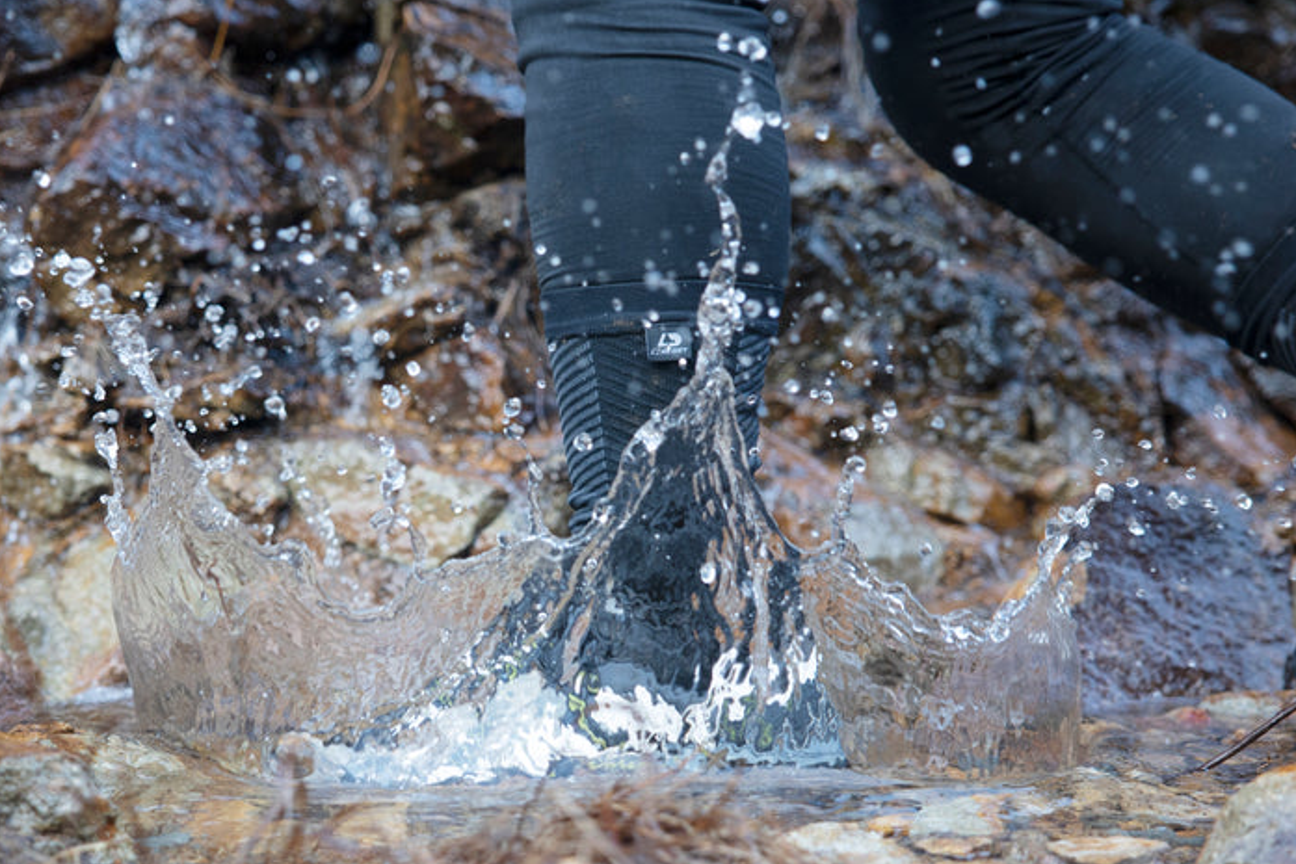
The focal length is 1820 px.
1. Would a 0.2 m slot accommodate the waterproof sock located at (638, 392) widthwise?
yes
